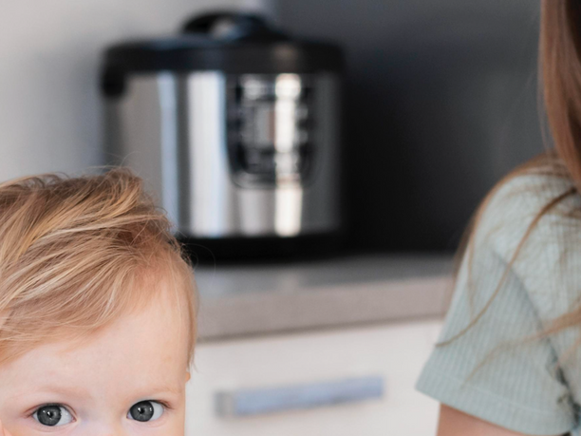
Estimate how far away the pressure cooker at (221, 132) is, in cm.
242.3
